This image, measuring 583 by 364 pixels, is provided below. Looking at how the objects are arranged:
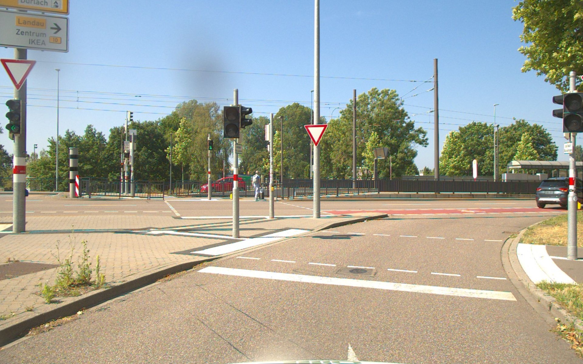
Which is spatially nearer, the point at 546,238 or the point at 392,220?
the point at 546,238

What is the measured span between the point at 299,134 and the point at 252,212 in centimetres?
396

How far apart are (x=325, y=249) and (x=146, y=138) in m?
73.4

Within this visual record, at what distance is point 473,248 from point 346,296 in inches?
223

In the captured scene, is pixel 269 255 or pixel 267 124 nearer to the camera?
pixel 269 255

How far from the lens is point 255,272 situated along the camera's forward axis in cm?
782

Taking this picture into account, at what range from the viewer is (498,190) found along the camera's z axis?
3410 cm

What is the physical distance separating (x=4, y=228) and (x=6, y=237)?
7.05 ft

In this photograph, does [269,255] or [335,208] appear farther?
[335,208]

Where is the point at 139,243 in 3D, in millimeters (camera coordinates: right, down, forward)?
(-3424, 1340, 10723)

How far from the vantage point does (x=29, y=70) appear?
1222 cm

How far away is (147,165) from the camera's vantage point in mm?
77217

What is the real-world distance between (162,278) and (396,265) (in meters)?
3.98

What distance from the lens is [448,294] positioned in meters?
6.55

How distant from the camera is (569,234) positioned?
41.6 feet

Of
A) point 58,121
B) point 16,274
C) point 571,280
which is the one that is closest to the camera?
point 16,274

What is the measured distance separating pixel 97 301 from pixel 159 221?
9.52 m

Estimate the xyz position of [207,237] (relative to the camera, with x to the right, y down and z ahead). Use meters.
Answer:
(-2.16, 1.35, 12.00)

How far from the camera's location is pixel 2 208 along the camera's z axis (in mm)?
19041

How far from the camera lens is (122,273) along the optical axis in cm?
699

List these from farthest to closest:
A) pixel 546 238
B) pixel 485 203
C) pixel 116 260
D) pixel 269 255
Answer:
pixel 485 203 > pixel 546 238 > pixel 269 255 > pixel 116 260

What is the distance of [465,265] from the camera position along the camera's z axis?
28.8ft

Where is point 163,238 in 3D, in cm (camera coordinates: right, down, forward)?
(-313, 135, 1155)
